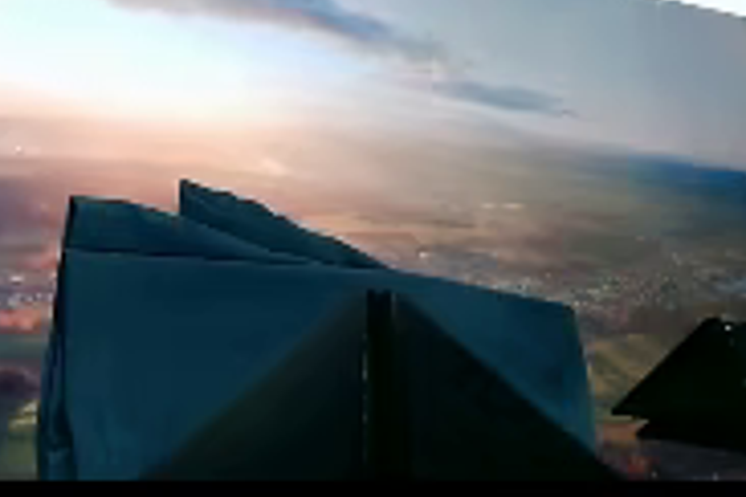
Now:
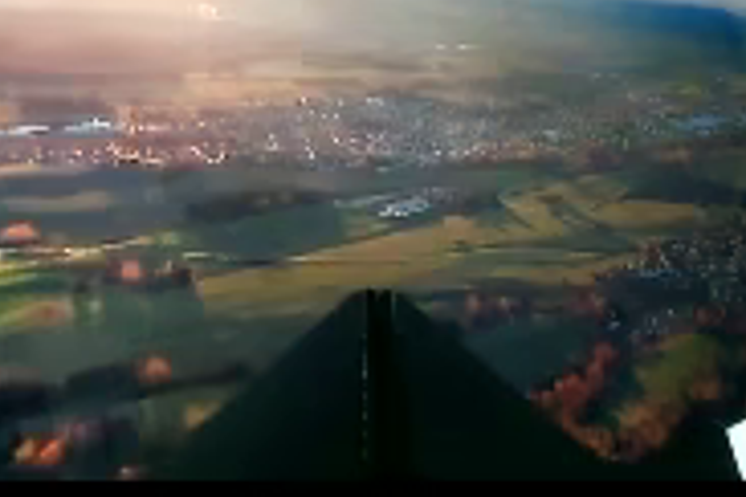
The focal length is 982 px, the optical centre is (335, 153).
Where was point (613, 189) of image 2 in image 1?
[655, 349]
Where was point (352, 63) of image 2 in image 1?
[404, 218]
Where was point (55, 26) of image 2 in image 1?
[130, 177]
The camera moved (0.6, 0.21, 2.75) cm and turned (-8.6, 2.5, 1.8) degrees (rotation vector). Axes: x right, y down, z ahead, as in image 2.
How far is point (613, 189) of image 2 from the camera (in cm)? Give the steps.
Match in image 1: (655, 349)
Lens distortion: small
Without the rotation = (655, 349) rotated by (8.6, -2.5, -1.8) degrees = (607, 188)
Shift in x = 607 - 613 = -6 px, too small to triangulate
Depth by eye ≈ 70.9 cm
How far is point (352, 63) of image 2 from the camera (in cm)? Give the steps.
Match in image 1: (404, 218)
Lens distortion: small
Without the rotation = (404, 218) rotated by (8.6, -2.5, -1.8) degrees = (361, 69)
Shift in x = 361 - 352 = 9 px, too small to triangulate
Depth by eye ≈ 59.0 cm
